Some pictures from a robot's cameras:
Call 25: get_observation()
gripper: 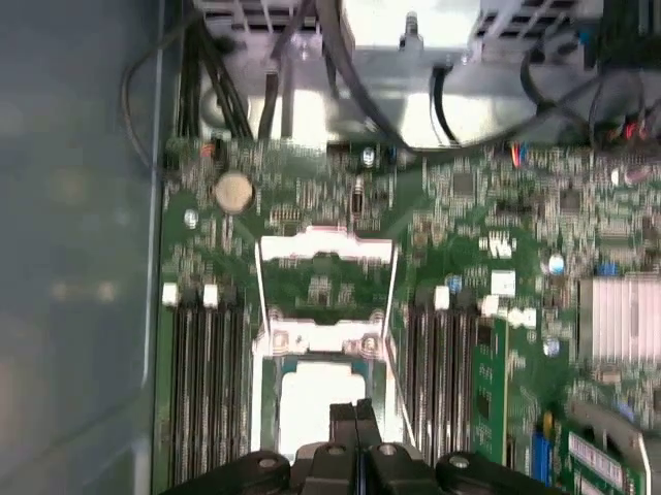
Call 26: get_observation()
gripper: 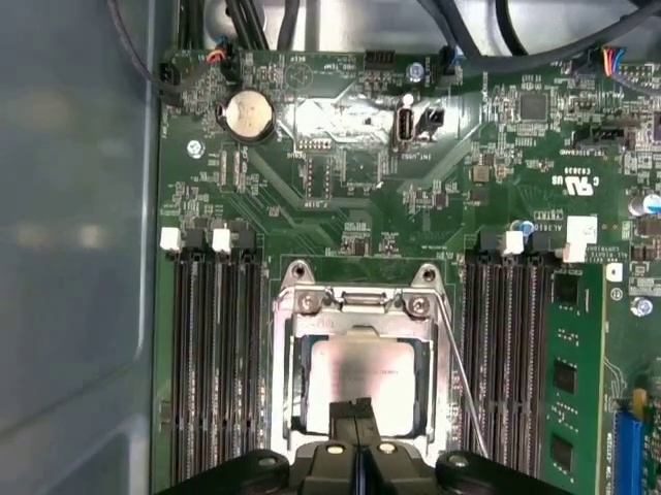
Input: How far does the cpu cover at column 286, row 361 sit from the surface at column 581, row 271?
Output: 12.1 cm
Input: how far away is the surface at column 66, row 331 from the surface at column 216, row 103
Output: 10.9 cm
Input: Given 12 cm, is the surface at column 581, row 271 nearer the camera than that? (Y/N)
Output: N
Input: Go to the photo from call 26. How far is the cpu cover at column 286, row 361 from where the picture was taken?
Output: 17.4 cm
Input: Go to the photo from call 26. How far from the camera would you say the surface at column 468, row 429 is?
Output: 17.4 cm
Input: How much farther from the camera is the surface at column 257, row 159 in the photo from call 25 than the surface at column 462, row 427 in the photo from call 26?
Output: 4.8 cm
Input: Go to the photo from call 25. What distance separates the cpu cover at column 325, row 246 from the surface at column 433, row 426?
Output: 11.0 cm
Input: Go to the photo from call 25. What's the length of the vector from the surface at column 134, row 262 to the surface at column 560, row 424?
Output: 22.1 cm
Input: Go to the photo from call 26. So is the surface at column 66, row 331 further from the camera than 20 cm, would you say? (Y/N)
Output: N
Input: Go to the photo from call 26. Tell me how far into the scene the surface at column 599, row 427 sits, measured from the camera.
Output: 14.3 cm
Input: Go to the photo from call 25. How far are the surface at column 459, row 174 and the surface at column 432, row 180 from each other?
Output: 1.4 cm
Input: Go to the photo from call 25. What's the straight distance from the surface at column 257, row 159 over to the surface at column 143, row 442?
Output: 16.0 cm
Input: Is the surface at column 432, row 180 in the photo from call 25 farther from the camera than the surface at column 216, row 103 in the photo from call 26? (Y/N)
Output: Y
